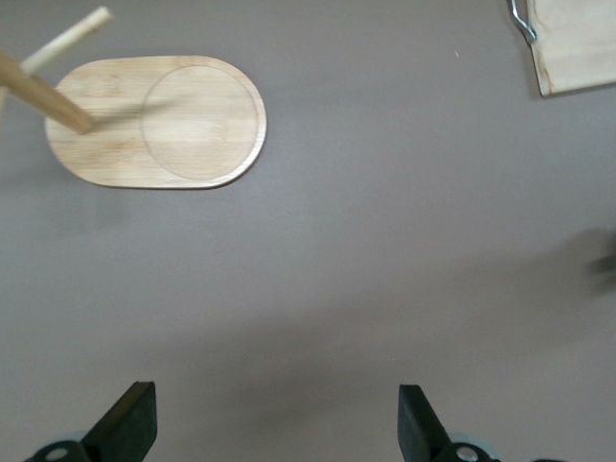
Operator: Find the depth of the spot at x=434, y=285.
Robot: Roughly 45.7 centimetres.
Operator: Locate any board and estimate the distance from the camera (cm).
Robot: x=588, y=32, 46.6 centimetres
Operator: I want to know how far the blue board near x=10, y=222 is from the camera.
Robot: Can't see any blue board.
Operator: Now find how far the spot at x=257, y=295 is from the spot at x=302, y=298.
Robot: Roughly 4.8 centimetres.
